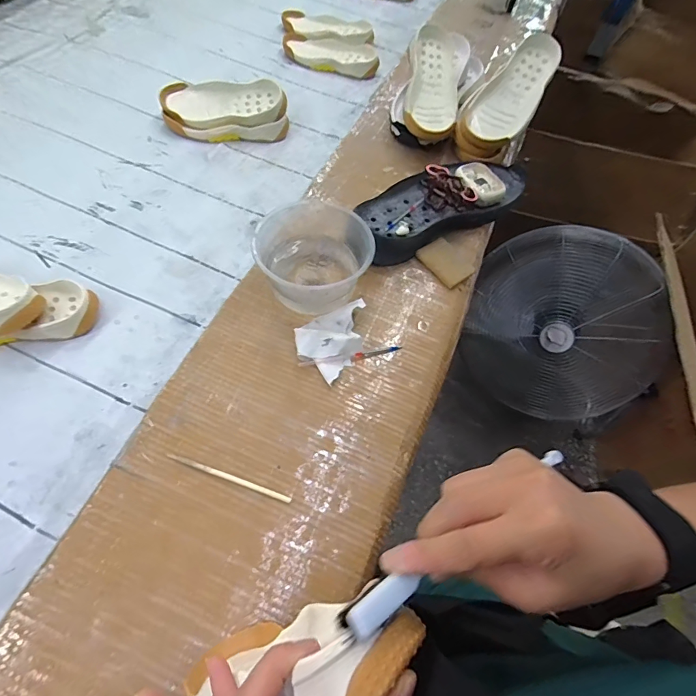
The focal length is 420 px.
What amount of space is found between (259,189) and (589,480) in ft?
3.824

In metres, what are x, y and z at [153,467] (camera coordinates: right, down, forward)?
(-0.188, 0.115, 0.403)

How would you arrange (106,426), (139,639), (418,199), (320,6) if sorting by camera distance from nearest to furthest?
(139,639), (106,426), (418,199), (320,6)

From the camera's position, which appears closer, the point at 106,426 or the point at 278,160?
the point at 106,426

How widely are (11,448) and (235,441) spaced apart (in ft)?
0.768

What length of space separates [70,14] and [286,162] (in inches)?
26.98

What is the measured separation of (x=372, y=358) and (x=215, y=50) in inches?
32.85

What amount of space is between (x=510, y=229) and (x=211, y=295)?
1.114 m

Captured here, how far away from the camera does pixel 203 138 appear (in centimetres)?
72.3

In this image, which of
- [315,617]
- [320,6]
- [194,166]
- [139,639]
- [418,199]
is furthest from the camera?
[320,6]

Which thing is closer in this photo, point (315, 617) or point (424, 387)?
point (315, 617)

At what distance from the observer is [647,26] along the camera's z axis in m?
1.654

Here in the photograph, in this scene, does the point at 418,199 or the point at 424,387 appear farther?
the point at 418,199

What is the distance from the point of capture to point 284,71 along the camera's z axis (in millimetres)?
872

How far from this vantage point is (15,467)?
16.69 inches

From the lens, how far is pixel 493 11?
1.023 meters

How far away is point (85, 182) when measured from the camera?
0.649m

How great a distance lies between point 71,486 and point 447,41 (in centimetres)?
86.0

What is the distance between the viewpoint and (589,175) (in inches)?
48.07

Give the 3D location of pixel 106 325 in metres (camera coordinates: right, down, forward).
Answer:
(-0.302, -0.028, 0.520)

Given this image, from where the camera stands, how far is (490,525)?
0.197m

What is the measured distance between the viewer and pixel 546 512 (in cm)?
19.0

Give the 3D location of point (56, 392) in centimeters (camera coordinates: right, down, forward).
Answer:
(-32.6, 5.0, 46.7)
